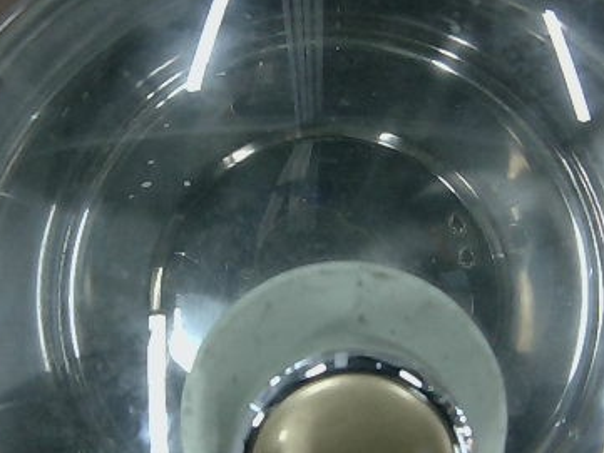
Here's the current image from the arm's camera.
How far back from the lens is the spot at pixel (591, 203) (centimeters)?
around 23.1 centimeters
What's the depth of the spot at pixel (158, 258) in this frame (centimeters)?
around 25.9 centimeters
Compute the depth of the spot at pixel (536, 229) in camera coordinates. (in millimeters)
around 251 millimeters
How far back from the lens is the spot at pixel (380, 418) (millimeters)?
around 136 millimeters
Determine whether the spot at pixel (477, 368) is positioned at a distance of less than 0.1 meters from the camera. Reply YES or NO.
NO
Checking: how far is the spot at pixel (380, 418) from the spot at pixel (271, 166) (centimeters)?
around 14.1 centimeters
